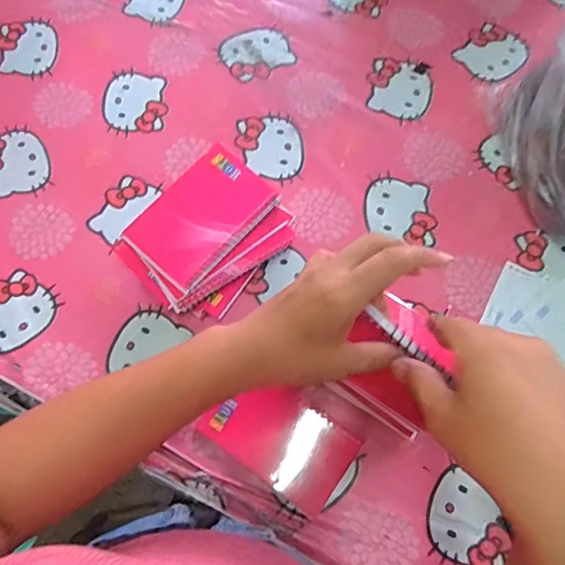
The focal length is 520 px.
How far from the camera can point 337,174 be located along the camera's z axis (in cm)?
56.6

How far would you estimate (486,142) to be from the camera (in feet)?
1.918

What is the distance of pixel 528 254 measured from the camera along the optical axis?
541 millimetres

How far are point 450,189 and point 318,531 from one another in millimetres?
364

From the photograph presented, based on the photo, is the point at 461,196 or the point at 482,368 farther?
the point at 461,196

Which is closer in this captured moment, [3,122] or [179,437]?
[179,437]

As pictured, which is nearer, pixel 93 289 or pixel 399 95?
pixel 93 289

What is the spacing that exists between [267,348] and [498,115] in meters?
0.428

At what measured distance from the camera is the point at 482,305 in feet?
1.703

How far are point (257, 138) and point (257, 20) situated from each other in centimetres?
17.2

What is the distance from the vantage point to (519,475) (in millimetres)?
234

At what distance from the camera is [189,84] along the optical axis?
604mm

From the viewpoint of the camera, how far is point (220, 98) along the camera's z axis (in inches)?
23.42

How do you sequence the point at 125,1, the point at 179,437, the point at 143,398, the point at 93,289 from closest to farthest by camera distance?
1. the point at 143,398
2. the point at 179,437
3. the point at 93,289
4. the point at 125,1

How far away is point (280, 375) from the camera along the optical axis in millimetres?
321

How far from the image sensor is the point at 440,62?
622 mm

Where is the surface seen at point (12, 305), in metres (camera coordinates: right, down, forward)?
(-0.267, 0.023, 0.500)

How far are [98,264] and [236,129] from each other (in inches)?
8.33

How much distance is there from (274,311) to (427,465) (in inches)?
9.45

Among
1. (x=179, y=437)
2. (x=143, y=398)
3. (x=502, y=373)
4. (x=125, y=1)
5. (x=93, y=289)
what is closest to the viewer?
(x=502, y=373)

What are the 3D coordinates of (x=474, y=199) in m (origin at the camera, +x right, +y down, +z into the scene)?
(0.200, -0.087, 0.564)

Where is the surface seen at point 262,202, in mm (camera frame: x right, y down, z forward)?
(-21, -75, 495)

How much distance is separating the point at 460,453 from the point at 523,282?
12.76 inches
